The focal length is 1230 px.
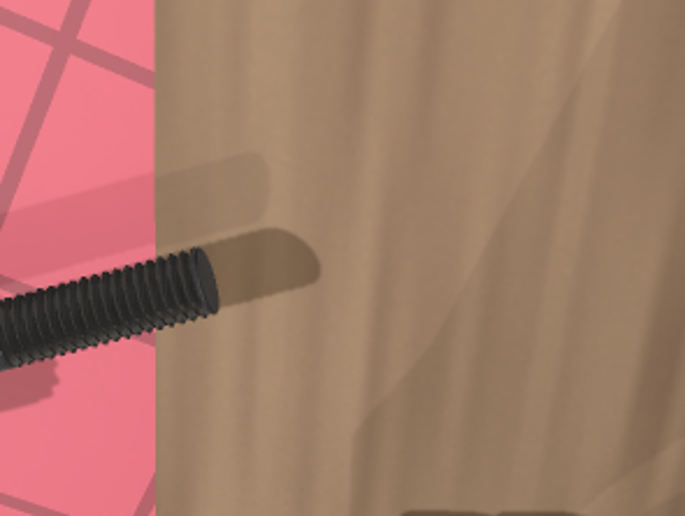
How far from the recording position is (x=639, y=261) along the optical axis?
4.29 inches

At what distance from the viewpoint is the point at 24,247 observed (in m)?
0.107

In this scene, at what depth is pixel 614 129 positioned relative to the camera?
0.103 m

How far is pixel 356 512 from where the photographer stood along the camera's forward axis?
0.399 ft

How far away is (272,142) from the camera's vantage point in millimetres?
102

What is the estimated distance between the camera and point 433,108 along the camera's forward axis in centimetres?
10.1

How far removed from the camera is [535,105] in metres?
0.101
